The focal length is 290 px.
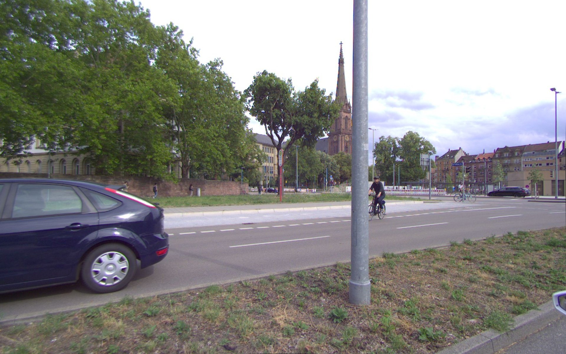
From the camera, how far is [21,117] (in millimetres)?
18615

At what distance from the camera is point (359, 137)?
333cm

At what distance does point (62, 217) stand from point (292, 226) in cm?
757

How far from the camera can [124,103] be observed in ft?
80.5

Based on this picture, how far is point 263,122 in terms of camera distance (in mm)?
25795

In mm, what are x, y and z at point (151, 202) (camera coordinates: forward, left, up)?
(4827, 2215, -376)

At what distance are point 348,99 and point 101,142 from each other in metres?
29.3

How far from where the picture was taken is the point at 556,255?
5489mm

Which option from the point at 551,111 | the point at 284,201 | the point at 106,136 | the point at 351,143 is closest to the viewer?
the point at 351,143

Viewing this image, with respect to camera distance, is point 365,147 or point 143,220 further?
point 143,220

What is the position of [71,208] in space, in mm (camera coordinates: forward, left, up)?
(3717, 2732, -356)

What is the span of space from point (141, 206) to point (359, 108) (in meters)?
3.18

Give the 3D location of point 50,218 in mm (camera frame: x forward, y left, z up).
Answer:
(3538, 2862, -455)

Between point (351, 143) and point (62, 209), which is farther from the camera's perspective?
point (62, 209)

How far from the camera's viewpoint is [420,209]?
16391 millimetres

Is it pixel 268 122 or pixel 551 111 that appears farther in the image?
pixel 551 111

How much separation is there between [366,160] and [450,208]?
15733mm

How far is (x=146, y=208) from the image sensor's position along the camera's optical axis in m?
4.08

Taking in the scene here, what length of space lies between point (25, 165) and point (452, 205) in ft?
194

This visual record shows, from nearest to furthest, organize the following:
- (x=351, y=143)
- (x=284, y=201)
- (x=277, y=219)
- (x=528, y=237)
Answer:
(x=351, y=143)
(x=528, y=237)
(x=277, y=219)
(x=284, y=201)

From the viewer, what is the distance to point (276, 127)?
2509 cm

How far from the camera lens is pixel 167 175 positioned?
32.7 metres

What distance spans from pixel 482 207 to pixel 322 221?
1169cm
